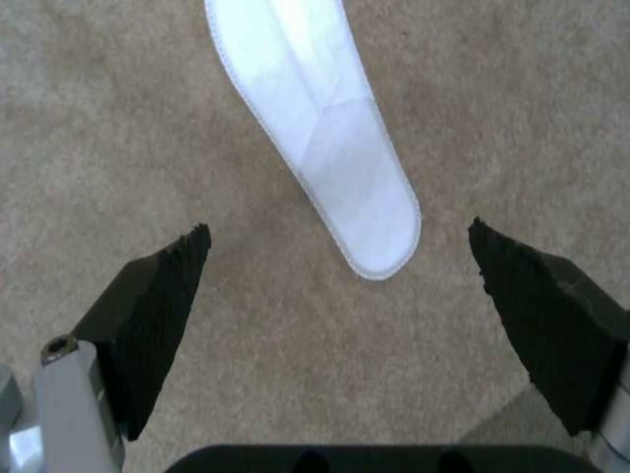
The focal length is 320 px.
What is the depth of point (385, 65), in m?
0.314
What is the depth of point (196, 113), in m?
0.293
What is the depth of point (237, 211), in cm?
31.4
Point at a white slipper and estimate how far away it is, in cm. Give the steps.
Location: (287, 51)
Edge pixels: (276, 146), (377, 107)
Apparent span = sqrt((377 - 276)^2 + (146 - 107)^2) = 108 px
True span ≈ 10.3 cm
Depth = focal length * true span / apparent span = 320 * 10.3 / 108 = 30.5 cm
